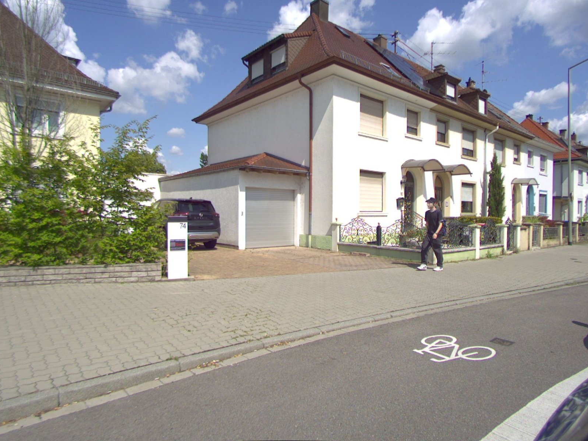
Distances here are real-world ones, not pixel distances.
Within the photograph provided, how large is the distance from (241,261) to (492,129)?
18.2 m

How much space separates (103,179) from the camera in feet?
21.6

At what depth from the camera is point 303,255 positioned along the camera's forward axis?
36.1 feet

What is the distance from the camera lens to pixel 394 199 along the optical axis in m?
15.3

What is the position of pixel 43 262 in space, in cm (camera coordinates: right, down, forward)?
(-438, 71, 628)

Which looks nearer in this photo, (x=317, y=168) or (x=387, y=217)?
(x=317, y=168)

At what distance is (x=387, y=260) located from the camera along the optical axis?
1061 cm

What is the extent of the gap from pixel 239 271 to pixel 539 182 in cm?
2366

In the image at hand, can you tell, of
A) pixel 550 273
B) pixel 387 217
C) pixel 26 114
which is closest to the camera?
pixel 550 273

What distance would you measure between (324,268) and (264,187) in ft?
17.4

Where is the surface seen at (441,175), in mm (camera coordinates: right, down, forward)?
(7252, -2165, 18132)

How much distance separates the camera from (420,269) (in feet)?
29.8

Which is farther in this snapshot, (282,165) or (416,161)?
(416,161)

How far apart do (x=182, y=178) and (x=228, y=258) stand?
7.15 meters

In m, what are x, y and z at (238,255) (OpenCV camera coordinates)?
(-1.66, 1.01, 10.80)

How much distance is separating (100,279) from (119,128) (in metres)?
2.75

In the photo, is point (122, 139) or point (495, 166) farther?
point (495, 166)

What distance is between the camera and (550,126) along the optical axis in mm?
42270

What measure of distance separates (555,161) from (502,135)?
1037 centimetres

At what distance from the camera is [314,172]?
13.5 meters

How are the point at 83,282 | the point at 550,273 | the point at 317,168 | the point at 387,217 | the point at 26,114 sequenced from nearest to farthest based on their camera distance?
the point at 83,282 → the point at 550,273 → the point at 26,114 → the point at 317,168 → the point at 387,217

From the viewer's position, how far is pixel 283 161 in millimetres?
14393

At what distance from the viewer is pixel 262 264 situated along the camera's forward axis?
9202mm
